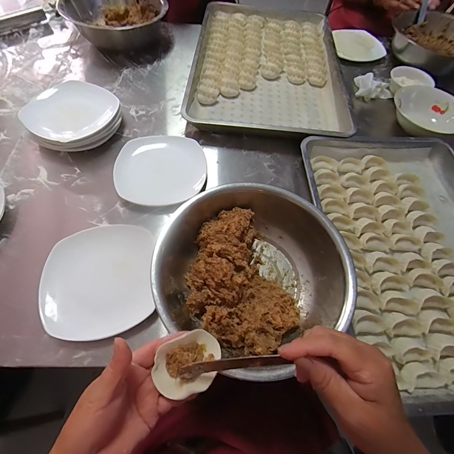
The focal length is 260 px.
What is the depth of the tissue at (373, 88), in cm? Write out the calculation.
Edges: (354, 95), (393, 95)
Real size ≈ 10.6 cm
Size in pixels = 393 − 354 = 39 px
Distance from the camera = focal length × real size ÷ size in pixels = 260 × 10.6 ÷ 39 = 70.7 cm
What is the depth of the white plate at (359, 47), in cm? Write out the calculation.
Edges: (335, 47), (384, 47)
Real size ≈ 15.7 cm
Size in pixels = 384 − 335 = 49 px
Distance from the camera = focal length × real size ÷ size in pixels = 260 × 15.7 ÷ 49 = 83.3 cm
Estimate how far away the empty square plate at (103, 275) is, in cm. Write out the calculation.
Edges: (38, 305), (154, 305)
Real size ≈ 18.9 cm
Size in pixels = 154 − 38 = 116 px
Distance from the camera = focal length × real size ÷ size in pixels = 260 × 18.9 ÷ 116 = 42.4 cm
